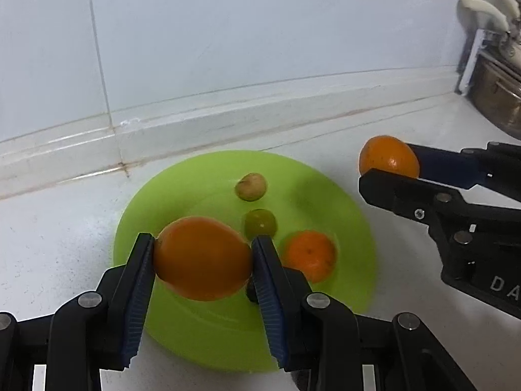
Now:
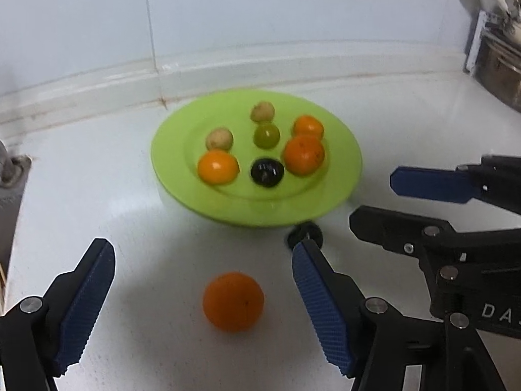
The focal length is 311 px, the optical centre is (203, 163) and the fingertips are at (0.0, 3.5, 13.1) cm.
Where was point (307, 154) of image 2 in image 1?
[316, 263]
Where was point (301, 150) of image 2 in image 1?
[308, 258]
